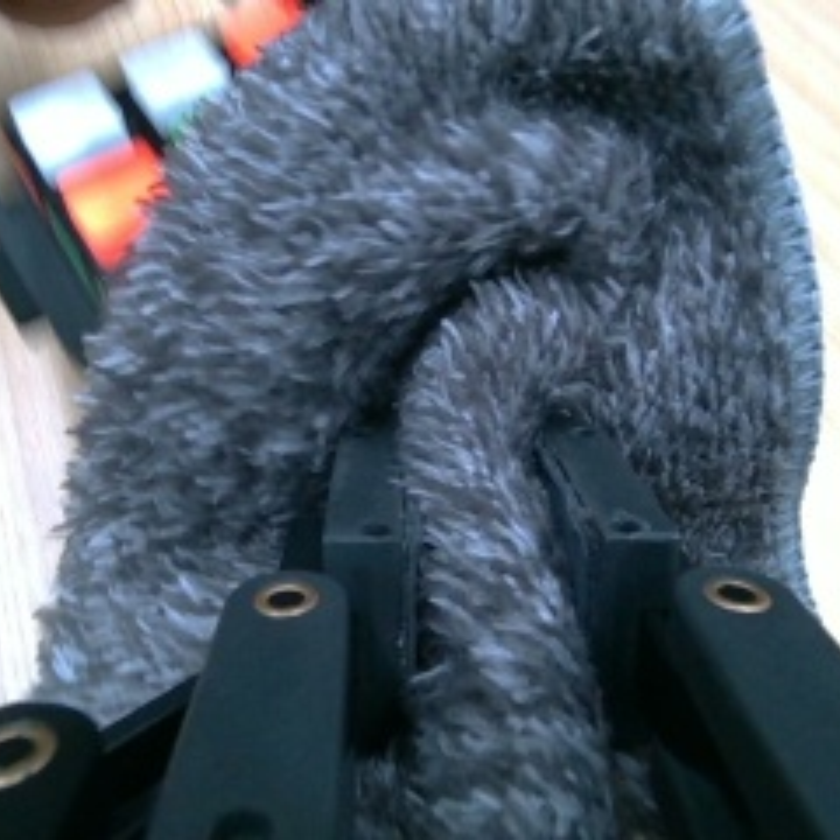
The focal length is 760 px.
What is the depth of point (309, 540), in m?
0.086
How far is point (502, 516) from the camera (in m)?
0.082
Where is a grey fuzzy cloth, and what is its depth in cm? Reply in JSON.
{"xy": [474, 236], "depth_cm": 8.7}
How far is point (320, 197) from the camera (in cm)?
8.6
